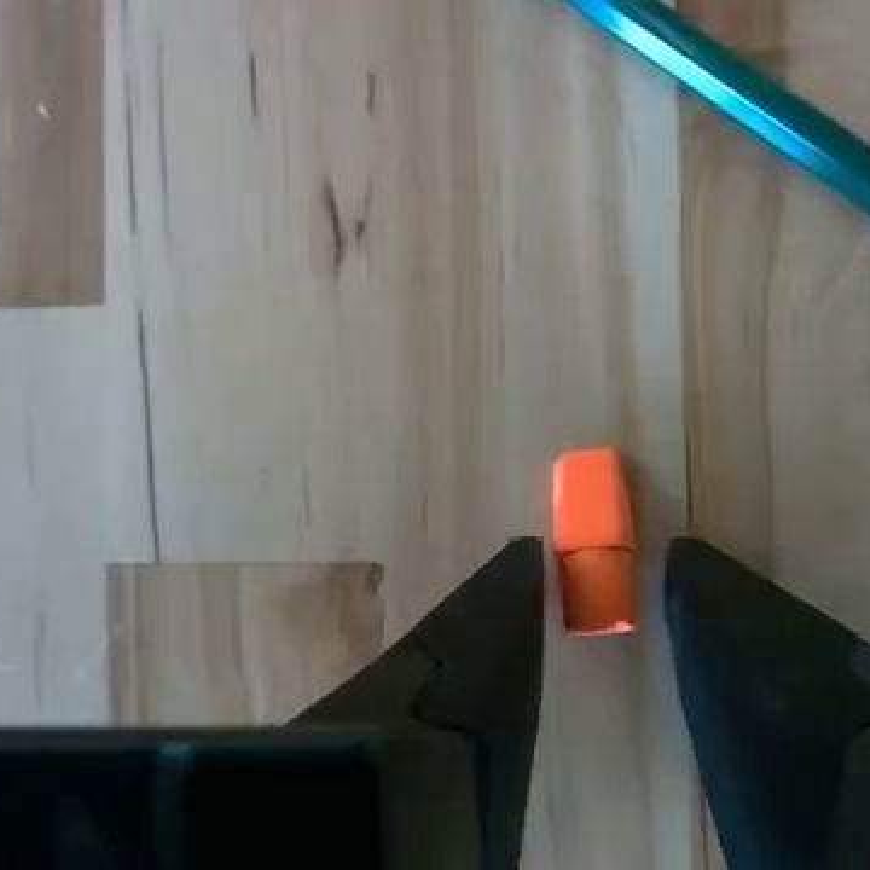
Operator: Tell me the distance from the viewpoint to the small orange eraser seen at (595, 523).
A. 2.3 in
B. 0.8 in
C. 3.9 in
D. 1.4 in
Robot: C.
Operator: Please estimate the real-world length of the small orange eraser seen at (595, 523), taking its longest visible dimension.
A. 1.0 in
B. 1.6 in
Robot: A.
